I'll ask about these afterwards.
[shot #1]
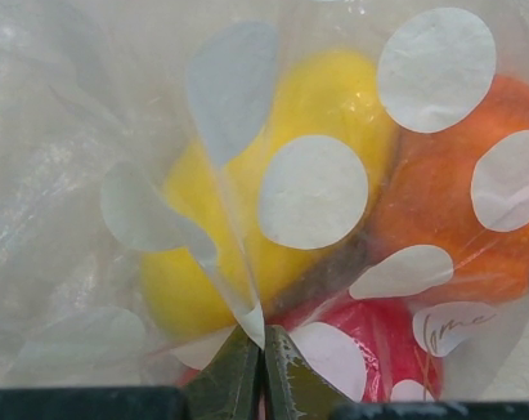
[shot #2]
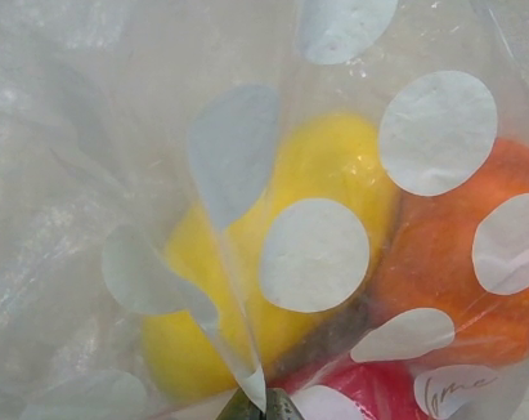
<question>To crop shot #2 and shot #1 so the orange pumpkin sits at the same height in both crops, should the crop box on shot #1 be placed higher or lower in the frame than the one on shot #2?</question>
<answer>Higher</answer>
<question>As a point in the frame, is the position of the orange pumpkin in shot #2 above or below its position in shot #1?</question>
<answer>Below</answer>
